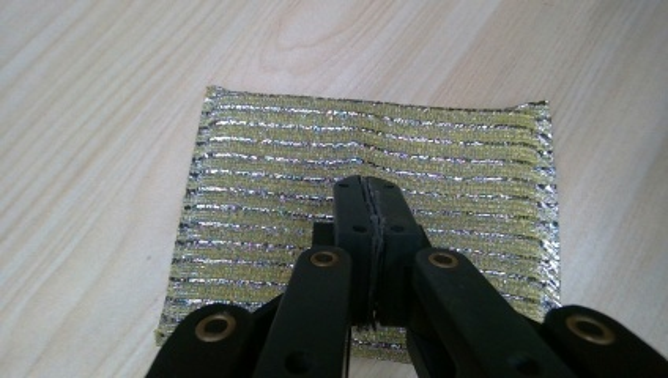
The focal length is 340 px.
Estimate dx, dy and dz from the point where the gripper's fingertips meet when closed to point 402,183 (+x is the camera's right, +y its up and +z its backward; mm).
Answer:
(13, 9, -2)

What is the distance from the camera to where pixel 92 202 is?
0.139 metres

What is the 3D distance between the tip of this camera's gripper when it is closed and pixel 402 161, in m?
0.023

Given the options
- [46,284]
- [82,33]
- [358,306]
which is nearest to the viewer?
[358,306]

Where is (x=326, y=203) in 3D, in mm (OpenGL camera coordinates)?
(-2, -5, -116)

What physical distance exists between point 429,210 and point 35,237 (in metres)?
0.154

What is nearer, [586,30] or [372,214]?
[372,214]

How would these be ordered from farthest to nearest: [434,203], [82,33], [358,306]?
[82,33]
[434,203]
[358,306]

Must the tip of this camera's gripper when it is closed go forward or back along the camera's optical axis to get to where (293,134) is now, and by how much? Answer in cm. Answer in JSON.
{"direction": "forward", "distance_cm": 2.0}

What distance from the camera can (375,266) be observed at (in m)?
0.082

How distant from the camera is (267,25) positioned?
0.518ft

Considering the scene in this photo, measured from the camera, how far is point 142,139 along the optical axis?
14.6cm

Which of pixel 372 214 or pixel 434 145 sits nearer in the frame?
pixel 372 214

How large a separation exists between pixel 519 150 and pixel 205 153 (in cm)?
12.4

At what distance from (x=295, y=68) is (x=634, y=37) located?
142 millimetres

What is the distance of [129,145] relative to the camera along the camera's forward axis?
145mm

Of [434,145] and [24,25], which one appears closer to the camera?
[434,145]

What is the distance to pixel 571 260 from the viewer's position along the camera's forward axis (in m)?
0.117

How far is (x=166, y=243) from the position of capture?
13.1cm

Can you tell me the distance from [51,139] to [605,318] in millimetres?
199

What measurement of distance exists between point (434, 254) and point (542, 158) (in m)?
0.083

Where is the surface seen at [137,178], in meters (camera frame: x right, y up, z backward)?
(-0.081, 0.004, -0.140)

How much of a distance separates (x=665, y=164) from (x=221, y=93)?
176 mm

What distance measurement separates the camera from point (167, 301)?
12.5 cm

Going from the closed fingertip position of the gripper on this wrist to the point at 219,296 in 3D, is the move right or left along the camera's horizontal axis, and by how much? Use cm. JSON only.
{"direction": "left", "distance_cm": 5.0}

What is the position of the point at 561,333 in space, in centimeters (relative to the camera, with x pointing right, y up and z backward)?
(3.7, -2.4, -5.6)

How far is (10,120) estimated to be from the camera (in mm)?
154
